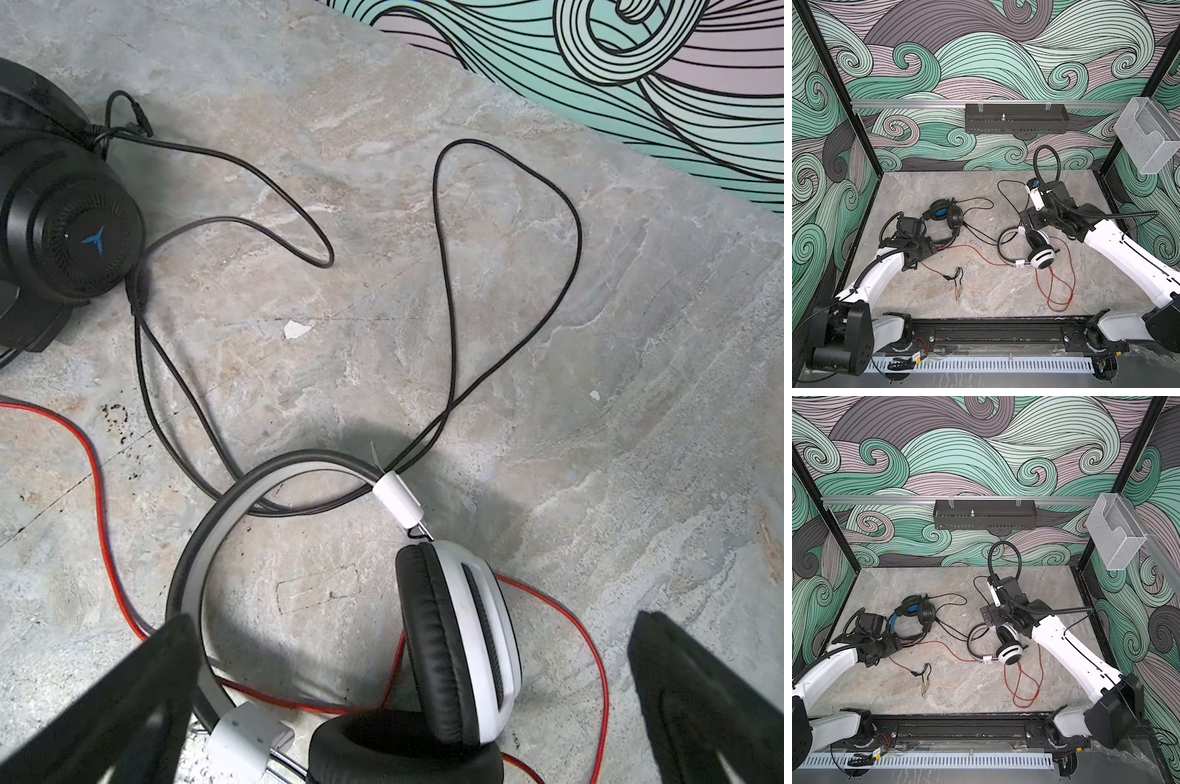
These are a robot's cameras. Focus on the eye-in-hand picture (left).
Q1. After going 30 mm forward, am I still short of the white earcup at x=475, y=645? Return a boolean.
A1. true

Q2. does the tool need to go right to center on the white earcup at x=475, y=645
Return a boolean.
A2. true

